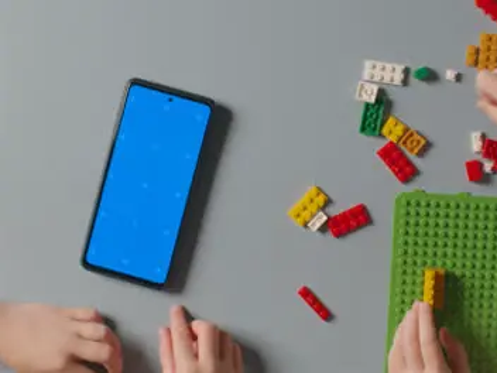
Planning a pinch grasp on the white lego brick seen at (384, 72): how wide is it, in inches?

Looks like 0.6 inches.

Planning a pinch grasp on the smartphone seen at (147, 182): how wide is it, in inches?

Looks like 2.6 inches.

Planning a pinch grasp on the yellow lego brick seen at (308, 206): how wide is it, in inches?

Looks like 0.6 inches.

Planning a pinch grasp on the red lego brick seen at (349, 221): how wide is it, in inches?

Looks like 0.7 inches.

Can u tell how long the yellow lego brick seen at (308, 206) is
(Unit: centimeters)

Somewhere around 3.1 centimeters.

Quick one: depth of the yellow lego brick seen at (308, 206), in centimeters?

Roughly 101.6 centimeters from the viewpoint.

